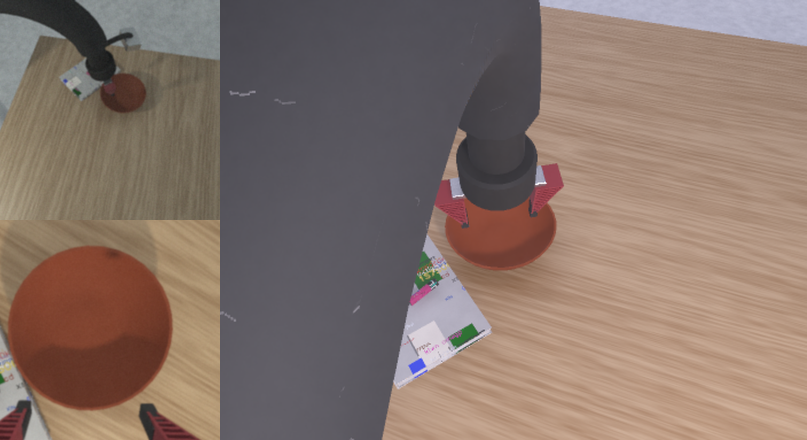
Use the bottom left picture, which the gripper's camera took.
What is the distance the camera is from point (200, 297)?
0.271m

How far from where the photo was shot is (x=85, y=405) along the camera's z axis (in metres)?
0.216

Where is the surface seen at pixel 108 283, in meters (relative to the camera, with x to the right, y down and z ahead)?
(-0.004, -0.047, 0.237)

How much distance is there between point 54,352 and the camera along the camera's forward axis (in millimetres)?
238

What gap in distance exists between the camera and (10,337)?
7.66 inches

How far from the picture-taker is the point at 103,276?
23.2 centimetres

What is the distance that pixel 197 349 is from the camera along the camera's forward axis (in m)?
0.276

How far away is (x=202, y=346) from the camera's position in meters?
0.277

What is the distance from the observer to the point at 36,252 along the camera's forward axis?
23.2 cm

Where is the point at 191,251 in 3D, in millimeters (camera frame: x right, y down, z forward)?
(81, -81, 264)

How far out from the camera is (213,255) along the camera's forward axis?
269mm
